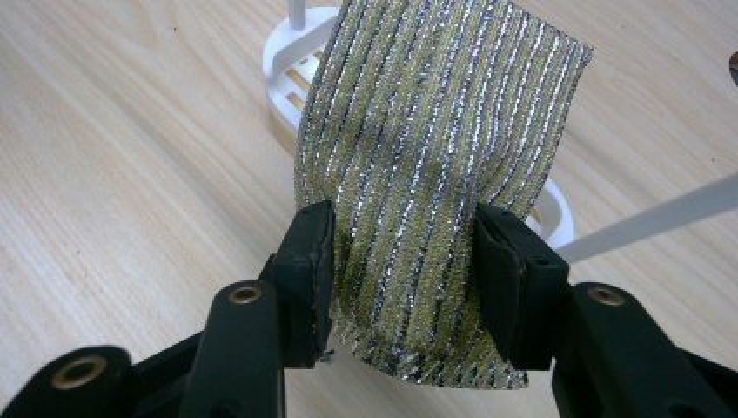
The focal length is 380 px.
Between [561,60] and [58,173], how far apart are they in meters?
0.206

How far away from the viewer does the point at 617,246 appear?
0.397 ft

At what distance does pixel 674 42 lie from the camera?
250 mm

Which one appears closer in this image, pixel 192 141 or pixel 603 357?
pixel 603 357

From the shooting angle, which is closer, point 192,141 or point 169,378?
point 169,378

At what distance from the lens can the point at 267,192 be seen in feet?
0.580

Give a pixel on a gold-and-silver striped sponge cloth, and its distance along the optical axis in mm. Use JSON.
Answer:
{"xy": [436, 157], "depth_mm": 95}

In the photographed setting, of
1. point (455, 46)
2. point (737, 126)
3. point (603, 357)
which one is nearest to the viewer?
point (603, 357)

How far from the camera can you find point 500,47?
105 millimetres

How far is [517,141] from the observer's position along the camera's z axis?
0.106 metres

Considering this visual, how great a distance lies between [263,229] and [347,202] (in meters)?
0.085

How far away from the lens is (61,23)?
19.5 centimetres

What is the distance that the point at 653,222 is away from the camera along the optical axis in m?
0.106

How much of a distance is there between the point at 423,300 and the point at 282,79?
0.134 metres

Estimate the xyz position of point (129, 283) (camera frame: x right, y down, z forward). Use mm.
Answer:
(-99, 31, 156)

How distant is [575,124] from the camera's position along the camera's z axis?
215 mm

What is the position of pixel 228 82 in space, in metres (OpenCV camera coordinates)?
(-0.072, -0.065, 0.194)

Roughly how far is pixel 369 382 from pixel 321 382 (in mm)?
20
